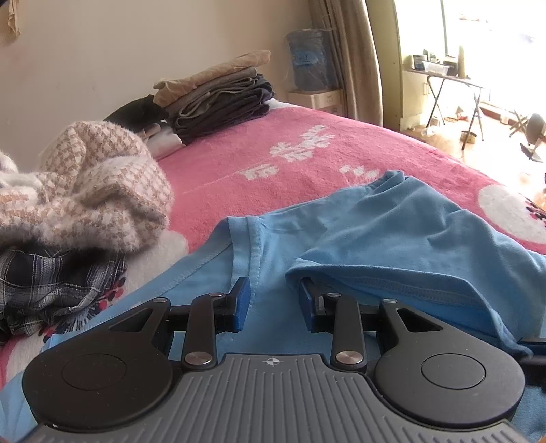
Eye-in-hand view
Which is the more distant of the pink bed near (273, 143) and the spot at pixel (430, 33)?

the spot at pixel (430, 33)

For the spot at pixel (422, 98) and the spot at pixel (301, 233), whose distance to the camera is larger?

the spot at pixel (422, 98)

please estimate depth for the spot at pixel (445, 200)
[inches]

6.8 inches

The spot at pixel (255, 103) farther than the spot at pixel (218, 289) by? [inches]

11.3 inches

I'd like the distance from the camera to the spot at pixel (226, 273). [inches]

7.1 inches

